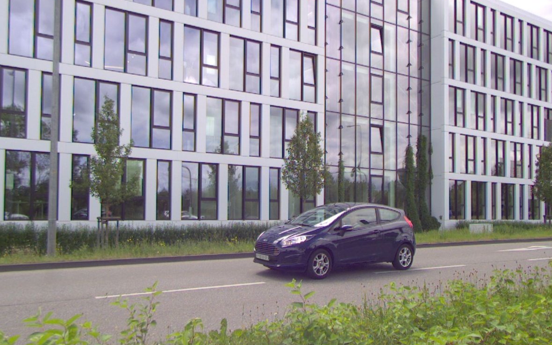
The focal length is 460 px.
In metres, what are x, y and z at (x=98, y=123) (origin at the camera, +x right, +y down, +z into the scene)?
(-6.85, -1.81, 17.78)

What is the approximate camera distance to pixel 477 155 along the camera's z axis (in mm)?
38178

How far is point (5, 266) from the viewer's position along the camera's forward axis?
9.33m

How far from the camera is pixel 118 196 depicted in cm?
1816

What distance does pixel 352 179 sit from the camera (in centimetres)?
3225

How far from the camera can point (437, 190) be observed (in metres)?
35.8

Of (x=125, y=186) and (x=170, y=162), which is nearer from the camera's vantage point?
(x=125, y=186)

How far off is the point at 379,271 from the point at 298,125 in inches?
560

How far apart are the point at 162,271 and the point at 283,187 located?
1865 centimetres

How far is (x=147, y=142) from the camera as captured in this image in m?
23.7

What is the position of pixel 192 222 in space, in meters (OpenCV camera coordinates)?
(-4.32, 2.48, 23.62)

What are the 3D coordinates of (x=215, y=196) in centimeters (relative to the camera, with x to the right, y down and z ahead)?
(-331, 129, 2523)

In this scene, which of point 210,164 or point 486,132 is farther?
point 486,132

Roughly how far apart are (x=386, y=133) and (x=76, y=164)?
21.6 meters

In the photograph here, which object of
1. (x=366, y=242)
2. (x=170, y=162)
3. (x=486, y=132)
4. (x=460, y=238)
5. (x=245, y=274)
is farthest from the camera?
(x=486, y=132)

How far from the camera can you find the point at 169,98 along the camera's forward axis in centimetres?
2416

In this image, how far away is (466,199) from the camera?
37.1m

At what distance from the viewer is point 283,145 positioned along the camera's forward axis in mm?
23200

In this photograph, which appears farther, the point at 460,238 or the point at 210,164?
the point at 210,164

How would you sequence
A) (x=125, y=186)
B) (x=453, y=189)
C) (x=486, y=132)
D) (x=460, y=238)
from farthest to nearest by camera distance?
1. (x=486, y=132)
2. (x=453, y=189)
3. (x=125, y=186)
4. (x=460, y=238)

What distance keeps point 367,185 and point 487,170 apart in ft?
41.2

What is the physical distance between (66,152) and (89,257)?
41.0ft

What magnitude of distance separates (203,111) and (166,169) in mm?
3718
